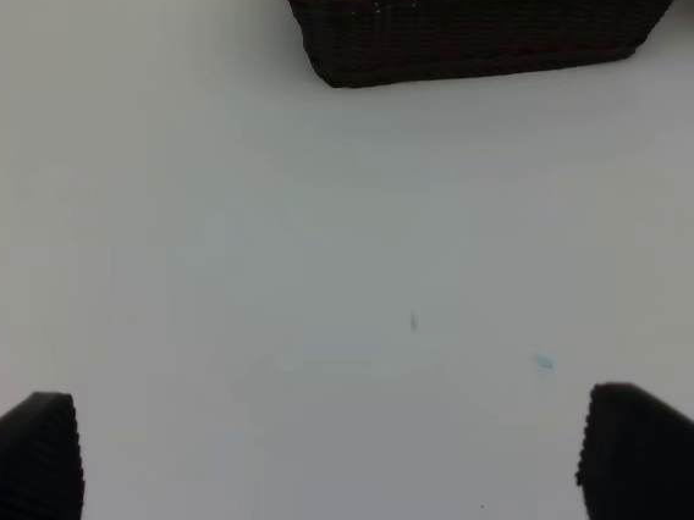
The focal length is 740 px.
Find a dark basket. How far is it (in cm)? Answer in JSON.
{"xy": [474, 20], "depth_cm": 46.2}
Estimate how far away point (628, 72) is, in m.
0.531
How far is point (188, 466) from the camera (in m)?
0.356
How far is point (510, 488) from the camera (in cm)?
34.9
